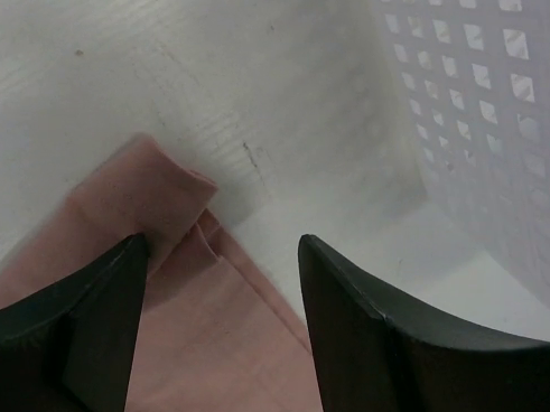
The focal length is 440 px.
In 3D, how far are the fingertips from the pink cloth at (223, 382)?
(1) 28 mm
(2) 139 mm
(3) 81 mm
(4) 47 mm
(3)
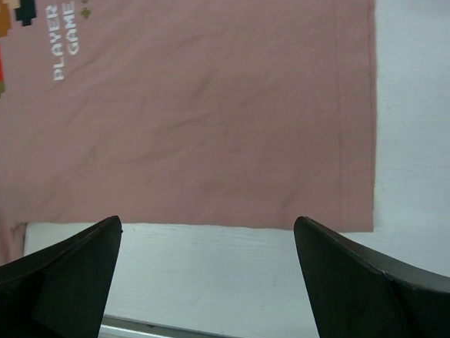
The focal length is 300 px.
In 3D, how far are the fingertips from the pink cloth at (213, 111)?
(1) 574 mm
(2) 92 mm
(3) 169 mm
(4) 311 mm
(3)
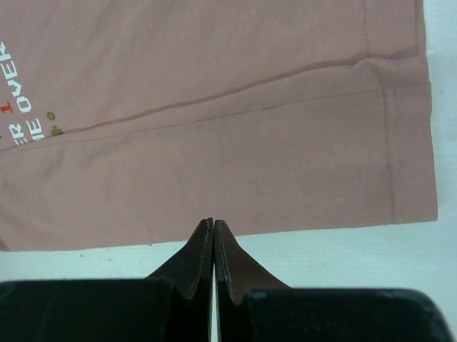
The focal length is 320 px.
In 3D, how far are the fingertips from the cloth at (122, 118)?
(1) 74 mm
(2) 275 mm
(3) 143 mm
(3)
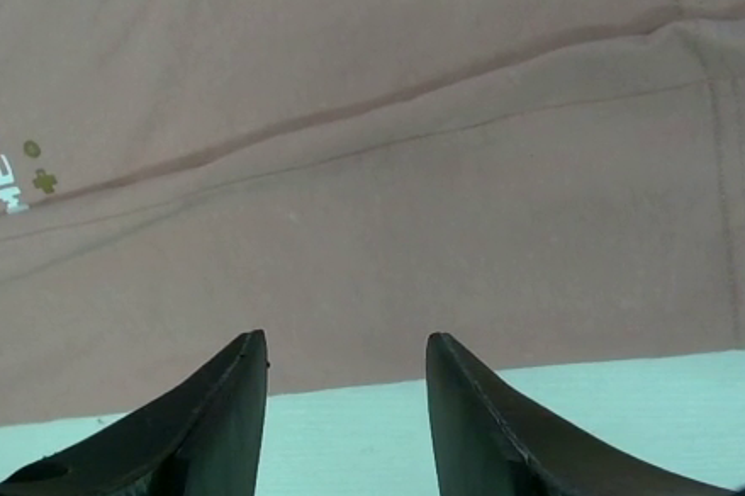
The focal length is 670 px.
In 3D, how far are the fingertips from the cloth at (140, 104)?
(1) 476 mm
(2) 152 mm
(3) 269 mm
(2)
